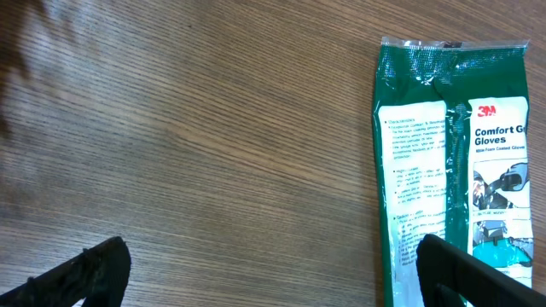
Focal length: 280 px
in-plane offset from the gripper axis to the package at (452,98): right: 132 millimeters, up: 20 millimeters
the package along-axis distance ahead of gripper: 130 millimeters
